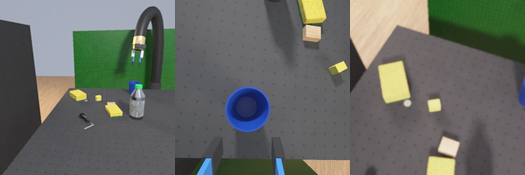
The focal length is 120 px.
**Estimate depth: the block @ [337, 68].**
I'd say 31.8 centimetres.

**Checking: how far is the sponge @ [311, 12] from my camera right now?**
About 32.6 centimetres.

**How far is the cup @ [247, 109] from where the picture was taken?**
29.1 centimetres.

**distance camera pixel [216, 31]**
It's about 30.5 centimetres away.

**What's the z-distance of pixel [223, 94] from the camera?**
About 29.0 centimetres from the camera.

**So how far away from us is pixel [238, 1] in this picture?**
The camera is 32.3 centimetres from pixel [238, 1].

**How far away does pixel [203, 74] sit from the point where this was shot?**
Somewhere near 28.8 centimetres.

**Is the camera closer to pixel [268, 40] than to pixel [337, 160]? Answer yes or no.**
yes

